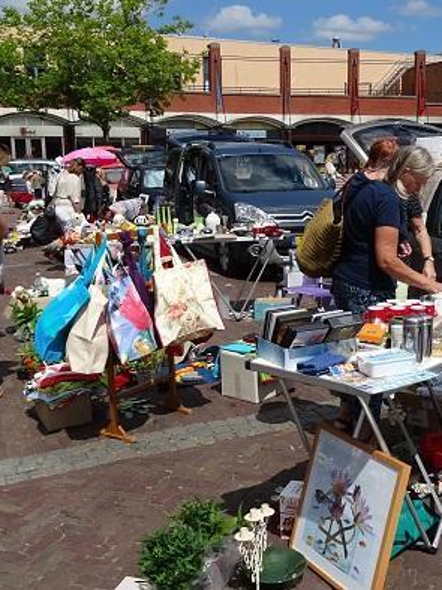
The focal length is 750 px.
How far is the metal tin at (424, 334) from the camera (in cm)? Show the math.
Edges: (425, 315), (422, 359)
True size ≈ 19.4 cm
Size in the image = √((425 - 422)² + (359 - 315)²) = 44 px
Distance from the camera = focal length × true size / size in the image = 750 × 19.4 / 44 = 330.7 cm
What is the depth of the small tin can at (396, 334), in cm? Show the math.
Edges: (396, 317), (396, 348)
True size ≈ 14.0 cm
Size in the image = 348 - 317 = 31 px
Distance from the camera = focal length × true size / size in the image = 750 × 14.0 / 31 = 338.7 cm
